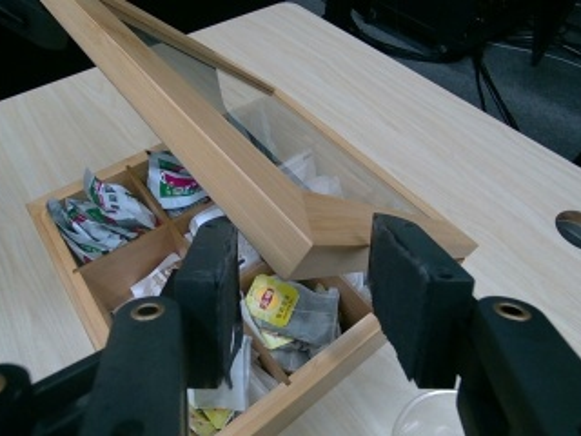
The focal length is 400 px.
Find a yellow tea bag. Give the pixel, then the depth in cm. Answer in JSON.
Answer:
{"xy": [271, 300], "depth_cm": 26.3}

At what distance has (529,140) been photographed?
0.476 metres

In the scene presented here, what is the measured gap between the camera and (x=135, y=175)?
0.311 metres

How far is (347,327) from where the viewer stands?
0.920 feet

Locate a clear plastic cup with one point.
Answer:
(431, 416)

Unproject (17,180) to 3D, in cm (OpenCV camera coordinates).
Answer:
(-28.6, -3.9, 39.5)

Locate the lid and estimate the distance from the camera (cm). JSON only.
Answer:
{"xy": [231, 171], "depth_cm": 10.6}

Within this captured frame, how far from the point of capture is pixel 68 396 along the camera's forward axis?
0.060 m

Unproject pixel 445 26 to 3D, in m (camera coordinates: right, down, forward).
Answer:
(0.624, -0.773, 1.615)

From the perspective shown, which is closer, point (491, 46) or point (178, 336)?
point (178, 336)

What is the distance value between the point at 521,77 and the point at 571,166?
1493 millimetres

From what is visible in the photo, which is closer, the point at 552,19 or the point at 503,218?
the point at 503,218

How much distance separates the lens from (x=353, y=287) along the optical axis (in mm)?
260

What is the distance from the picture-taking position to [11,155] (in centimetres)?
41.7

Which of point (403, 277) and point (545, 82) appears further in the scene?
point (545, 82)

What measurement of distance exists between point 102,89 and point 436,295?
531mm

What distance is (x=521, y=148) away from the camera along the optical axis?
467mm

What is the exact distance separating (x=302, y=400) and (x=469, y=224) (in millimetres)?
254

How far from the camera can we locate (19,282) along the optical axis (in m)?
0.327

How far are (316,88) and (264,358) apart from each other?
0.382 m
